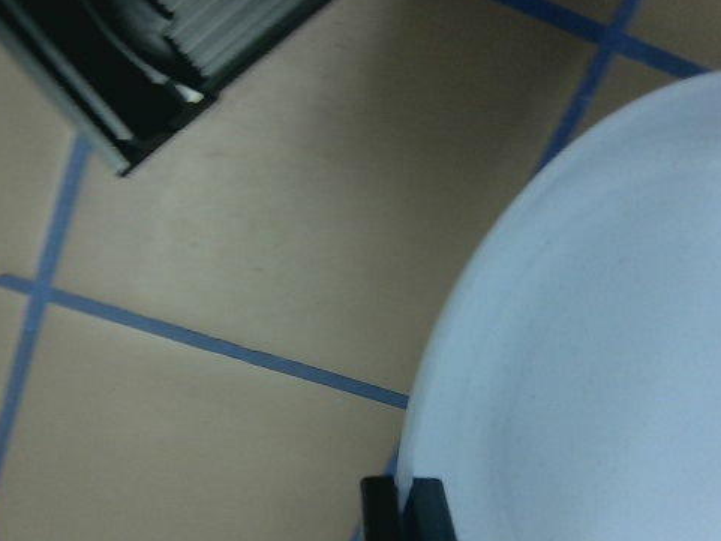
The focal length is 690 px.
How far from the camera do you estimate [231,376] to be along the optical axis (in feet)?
1.39

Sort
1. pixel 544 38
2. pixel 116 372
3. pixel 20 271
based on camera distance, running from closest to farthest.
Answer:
pixel 544 38 → pixel 20 271 → pixel 116 372

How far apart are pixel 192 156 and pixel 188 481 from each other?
0.21 meters

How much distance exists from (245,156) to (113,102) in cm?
8.8

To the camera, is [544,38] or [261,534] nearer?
[544,38]

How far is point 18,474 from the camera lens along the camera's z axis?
1.433ft

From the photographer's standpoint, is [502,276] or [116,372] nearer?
[502,276]

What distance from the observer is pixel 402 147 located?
0.38m

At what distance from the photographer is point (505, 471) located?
0.20 metres

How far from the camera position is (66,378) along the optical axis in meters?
0.42

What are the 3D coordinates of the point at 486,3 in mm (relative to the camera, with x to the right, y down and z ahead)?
(65, -137, 358)

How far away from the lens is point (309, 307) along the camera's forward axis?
16.20 inches

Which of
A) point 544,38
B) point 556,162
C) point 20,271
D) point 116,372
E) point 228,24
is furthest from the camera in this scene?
point 116,372

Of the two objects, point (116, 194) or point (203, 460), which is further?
point (203, 460)

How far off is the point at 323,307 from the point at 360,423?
8.4 centimetres

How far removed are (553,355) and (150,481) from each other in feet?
1.08

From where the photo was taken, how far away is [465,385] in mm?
192

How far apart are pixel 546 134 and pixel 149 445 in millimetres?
304

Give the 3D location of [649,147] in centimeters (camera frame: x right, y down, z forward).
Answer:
(7.8, -3.3, 18.8)

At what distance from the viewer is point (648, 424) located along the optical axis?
0.21m

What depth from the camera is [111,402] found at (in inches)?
16.67

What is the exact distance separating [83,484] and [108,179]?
203mm

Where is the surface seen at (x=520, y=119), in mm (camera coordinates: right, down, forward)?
(87, -83, 381)
